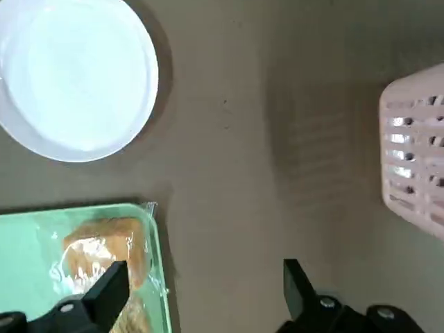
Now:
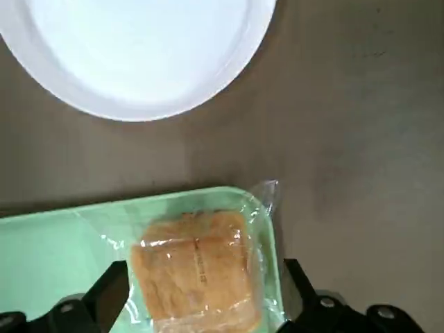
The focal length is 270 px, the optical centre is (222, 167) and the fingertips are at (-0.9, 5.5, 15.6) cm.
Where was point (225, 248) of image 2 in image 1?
[123, 241]
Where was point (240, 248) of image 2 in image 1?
[133, 240]
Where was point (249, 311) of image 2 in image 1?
[134, 277]
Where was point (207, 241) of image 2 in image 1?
[114, 237]
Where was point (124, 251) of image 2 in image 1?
[60, 240]
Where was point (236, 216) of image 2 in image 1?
[135, 221]
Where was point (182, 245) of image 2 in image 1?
[97, 237]
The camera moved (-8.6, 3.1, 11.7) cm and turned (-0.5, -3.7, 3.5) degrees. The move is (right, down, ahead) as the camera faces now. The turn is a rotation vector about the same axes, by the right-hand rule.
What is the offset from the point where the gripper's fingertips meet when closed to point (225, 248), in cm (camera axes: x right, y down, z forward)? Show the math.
In image 1: (123, 241)
Lens distortion: small
With the camera's turn undone = (123, 241) rotated by (0.5, 3.7, -3.5) degrees = (147, 242)
Parallax in x = 147 - 225 = -78 px
Pixels from centre = 147 - 222 = -75 px
Depth = (focal length * move right - pixels from centre * move ahead) / parallax = (270 * (-8.6) - (-75) * 11.7) / (-78) = (-2322 - (-877.5)) / (-78) = -1444.5 / (-78) = 18.5 cm
Right of the camera = (x - centre x) * depth / focal length = (225 - 222) * 18.5 / 270 = 0.2 cm
Down from the camera = (y - centre y) * depth / focal length = (248 - 167) * 18.5 / 270 = 5.5 cm
Offset = (right, down, depth) - fingertips = (0.2, 5.5, 18.5) - (-0.9, 5.5, 15.6) = (1.1, 0.0, 2.9) cm
Between the fingers? no
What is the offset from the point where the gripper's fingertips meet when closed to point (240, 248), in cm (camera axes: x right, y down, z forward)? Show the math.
In image 1: (133, 240)
Lens distortion: small
With the camera's turn undone = (133, 240) rotated by (0.5, 3.7, -3.5) degrees = (157, 241)
Parallax in x = 157 - 240 = -83 px
Pixels from centre = 157 - 222 = -65 px
Depth = (focal length * move right - pixels from centre * move ahead) / parallax = (270 * (-8.6) - (-65) * 11.7) / (-83) = (-2322 - (-760.5)) / (-83) = -1561.5 / (-83) = 18.8 cm
Right of the camera = (x - centre x) * depth / focal length = (240 - 222) * 18.8 / 270 = 1.3 cm
Down from the camera = (y - centre y) * depth / focal length = (248 - 167) * 18.8 / 270 = 5.6 cm
Offset = (right, down, depth) - fingertips = (1.3, 5.6, 18.8) - (-0.9, 5.5, 15.6) = (2.2, 0.1, 3.2) cm
Between the fingers? no
